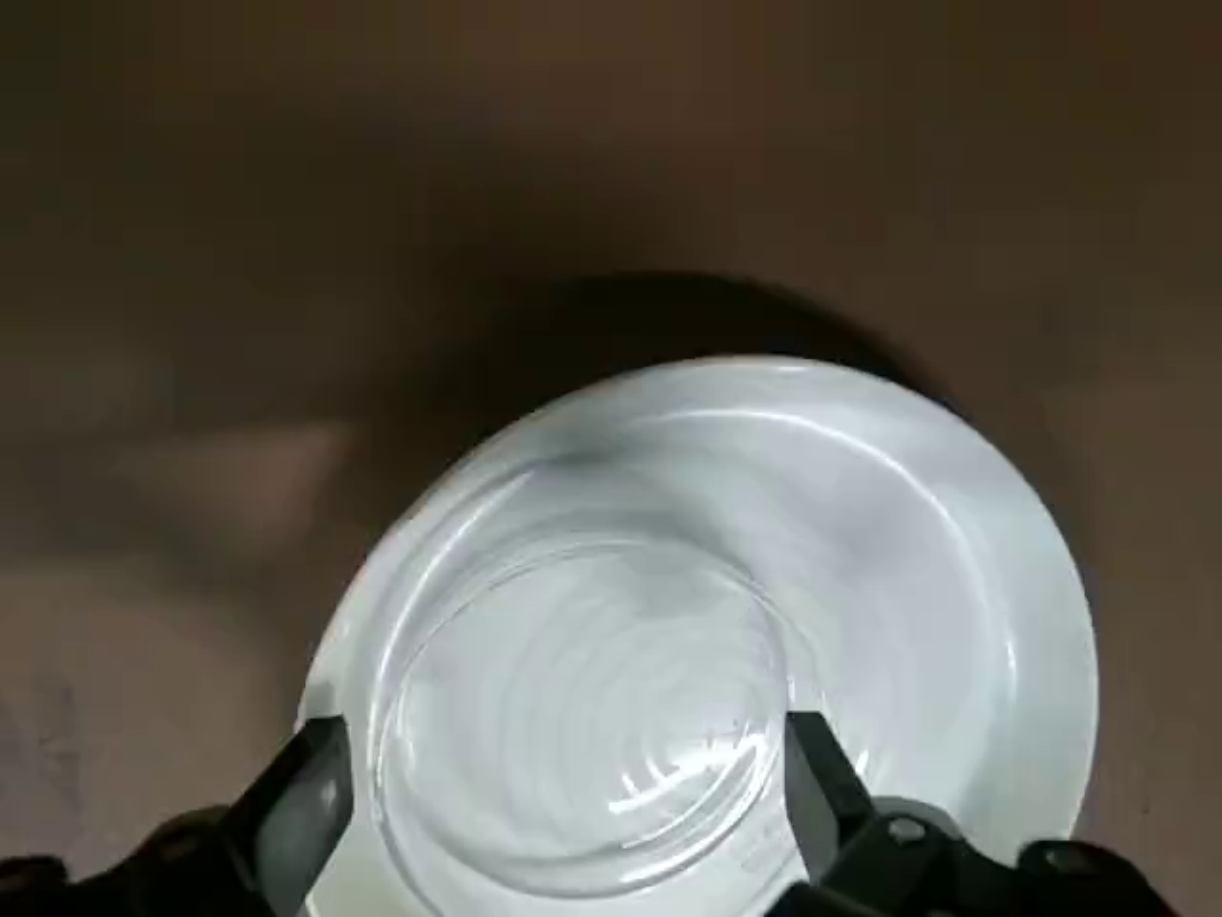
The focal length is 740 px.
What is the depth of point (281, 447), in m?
0.15
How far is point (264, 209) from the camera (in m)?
0.14
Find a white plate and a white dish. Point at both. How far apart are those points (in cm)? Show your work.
White plate: pixel (909, 562), depth: about 17.8 cm
White dish: pixel (816, 516), depth: about 17.2 cm
Offset across the image: about 2.7 cm
Depth offset = 17.8 - 17.2 = 0.6 cm
Total distance = sqrt(offset across the image^2 + depth offset^2) = sqrt(2.7^2 + 0.6^2) = 2.8 cm
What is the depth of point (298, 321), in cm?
14.8
